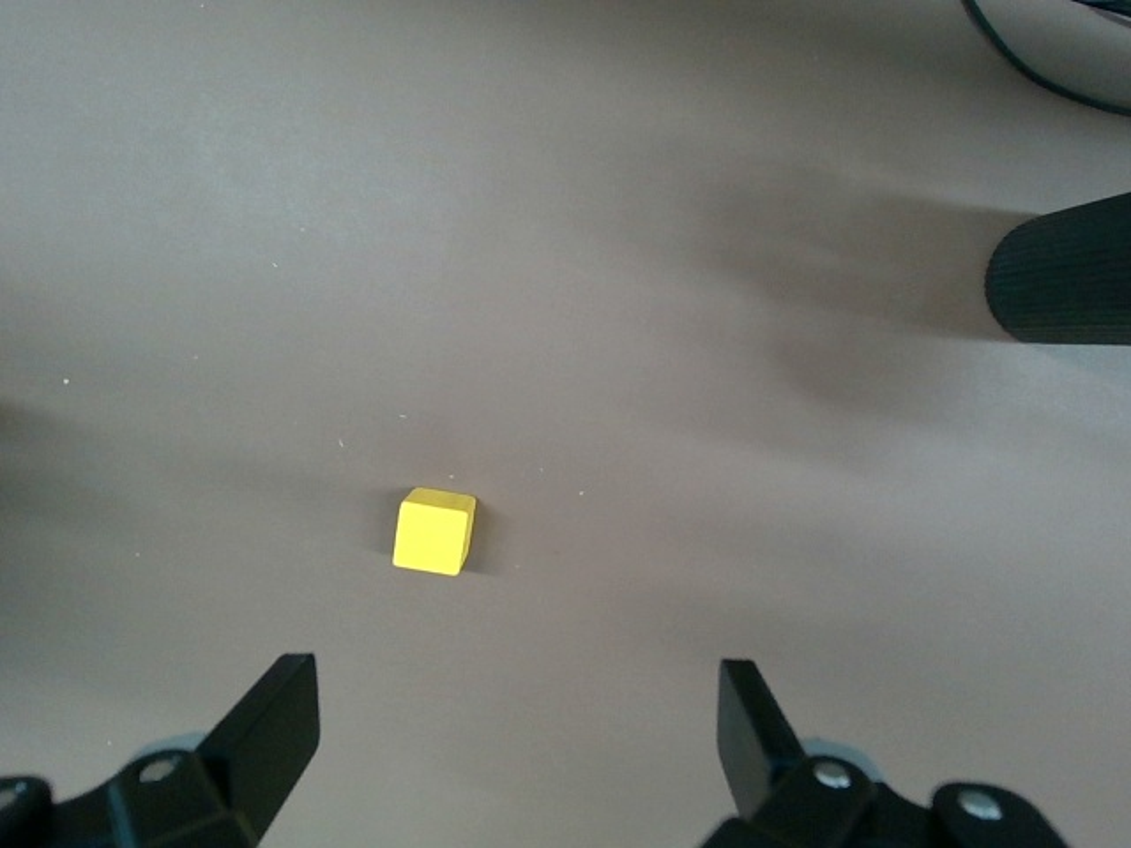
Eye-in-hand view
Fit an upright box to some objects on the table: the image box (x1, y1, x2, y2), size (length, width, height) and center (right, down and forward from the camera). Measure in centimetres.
1. yellow cube: [392, 488, 477, 576]; [5.3, 5.2, 5.1]; [-9.6, 7.9, 52.0] cm

